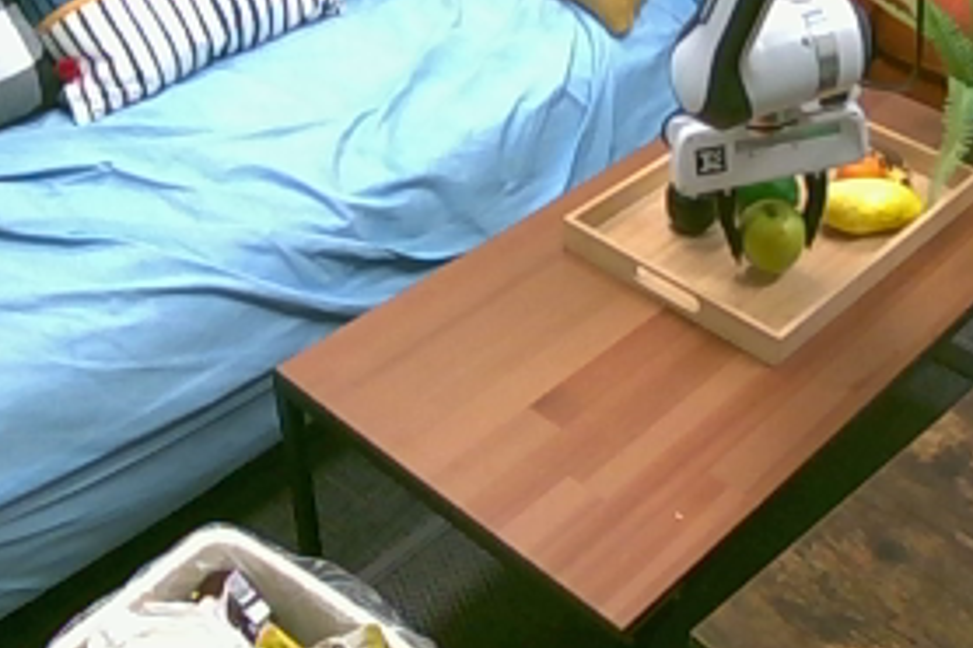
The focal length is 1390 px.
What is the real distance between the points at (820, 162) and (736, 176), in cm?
8.6
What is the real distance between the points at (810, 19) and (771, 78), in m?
0.068
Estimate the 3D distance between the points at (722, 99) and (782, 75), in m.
0.057
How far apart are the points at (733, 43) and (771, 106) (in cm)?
8.4
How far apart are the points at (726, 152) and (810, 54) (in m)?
0.199
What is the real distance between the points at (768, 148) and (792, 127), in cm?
3.4
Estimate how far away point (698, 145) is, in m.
1.365
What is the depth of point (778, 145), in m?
1.381
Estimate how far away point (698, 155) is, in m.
1.371
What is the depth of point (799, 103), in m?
1.221
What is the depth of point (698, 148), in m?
1.367
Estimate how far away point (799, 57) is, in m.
1.198
